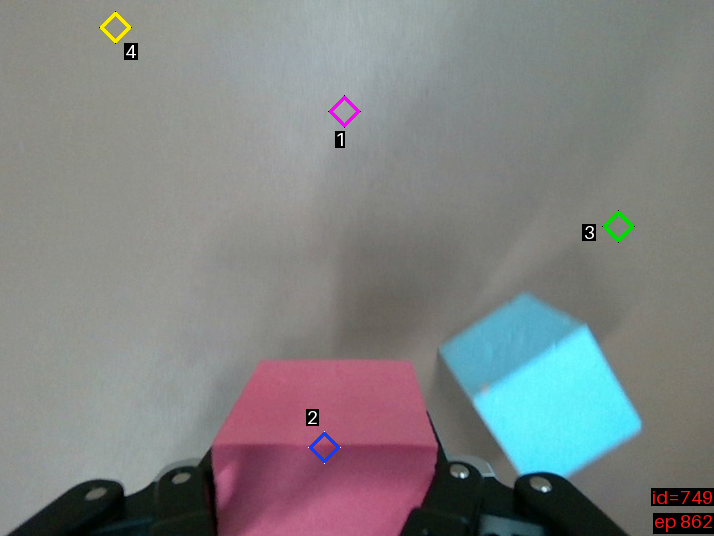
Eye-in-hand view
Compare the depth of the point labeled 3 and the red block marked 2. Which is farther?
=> point labeled 3
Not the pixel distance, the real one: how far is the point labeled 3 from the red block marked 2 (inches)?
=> 8.3
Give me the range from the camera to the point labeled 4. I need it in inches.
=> 8.1
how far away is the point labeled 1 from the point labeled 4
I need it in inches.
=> 4.6
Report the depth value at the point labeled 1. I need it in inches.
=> 8.6
